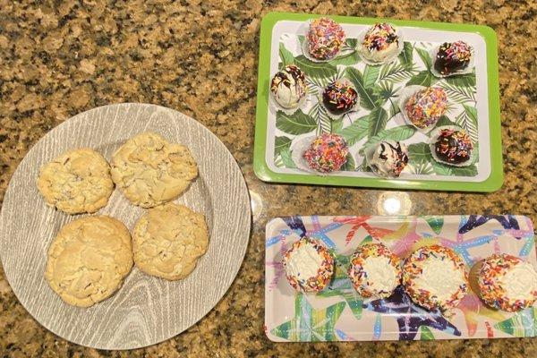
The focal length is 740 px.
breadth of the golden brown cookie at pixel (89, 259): 10.3 cm
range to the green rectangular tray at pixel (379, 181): 86.6 cm
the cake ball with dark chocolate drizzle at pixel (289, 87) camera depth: 85.4 cm
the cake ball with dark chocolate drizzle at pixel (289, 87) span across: 4.2 cm
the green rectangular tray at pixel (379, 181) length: 28.8 cm
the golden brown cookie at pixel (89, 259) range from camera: 78.9 cm
